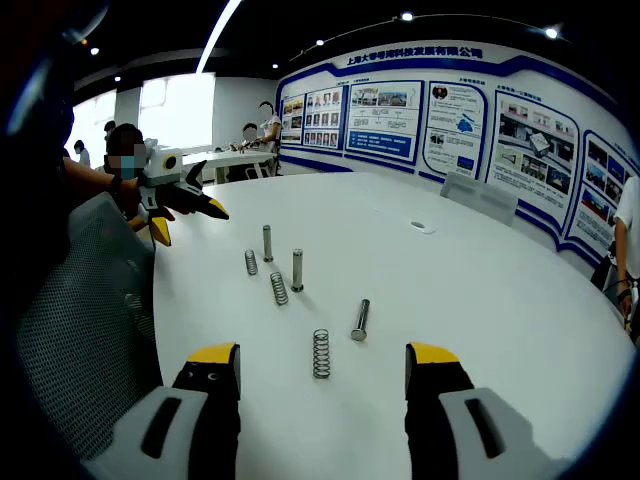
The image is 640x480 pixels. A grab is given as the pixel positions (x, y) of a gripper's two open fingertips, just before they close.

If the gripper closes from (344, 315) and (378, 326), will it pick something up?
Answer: Yes

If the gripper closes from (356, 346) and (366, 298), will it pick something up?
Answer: Yes

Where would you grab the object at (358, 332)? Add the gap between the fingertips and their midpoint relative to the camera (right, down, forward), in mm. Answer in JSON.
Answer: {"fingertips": [[348, 316], [375, 323]], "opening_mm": 33, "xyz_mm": [44, 84, 231]}

